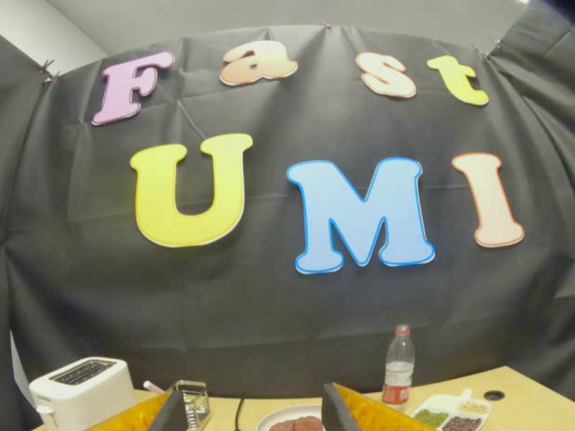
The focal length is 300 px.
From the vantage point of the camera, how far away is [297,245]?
27.77 inches

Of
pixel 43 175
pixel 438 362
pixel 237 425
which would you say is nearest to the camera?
pixel 237 425

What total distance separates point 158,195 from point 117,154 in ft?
0.754

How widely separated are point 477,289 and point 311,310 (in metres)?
0.460

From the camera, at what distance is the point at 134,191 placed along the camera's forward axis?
73.0cm

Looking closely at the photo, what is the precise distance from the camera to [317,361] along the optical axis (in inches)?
25.06

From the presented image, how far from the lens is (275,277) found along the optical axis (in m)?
0.686

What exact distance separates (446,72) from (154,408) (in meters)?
1.303

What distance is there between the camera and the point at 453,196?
0.736 m

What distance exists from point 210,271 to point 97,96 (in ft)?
2.805

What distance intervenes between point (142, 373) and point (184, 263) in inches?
14.81

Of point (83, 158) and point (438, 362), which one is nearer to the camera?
point (438, 362)

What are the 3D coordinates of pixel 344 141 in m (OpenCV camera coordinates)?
(0.159, -0.234, 0.786)

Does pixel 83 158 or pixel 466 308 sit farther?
pixel 83 158

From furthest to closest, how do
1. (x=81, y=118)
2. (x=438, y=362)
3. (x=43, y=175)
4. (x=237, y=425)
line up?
1. (x=81, y=118)
2. (x=43, y=175)
3. (x=438, y=362)
4. (x=237, y=425)

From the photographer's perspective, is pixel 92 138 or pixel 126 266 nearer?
pixel 126 266

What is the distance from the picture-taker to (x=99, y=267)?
2.195 ft

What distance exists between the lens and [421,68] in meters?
0.903

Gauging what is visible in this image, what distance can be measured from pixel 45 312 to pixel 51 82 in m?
1.144

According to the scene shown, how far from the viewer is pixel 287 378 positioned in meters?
0.627

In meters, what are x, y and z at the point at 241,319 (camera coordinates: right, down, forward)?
(-0.107, 0.281, 0.660)

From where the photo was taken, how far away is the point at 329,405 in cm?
11.5

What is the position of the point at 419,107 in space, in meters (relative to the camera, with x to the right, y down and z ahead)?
(0.431, -0.409, 0.833)
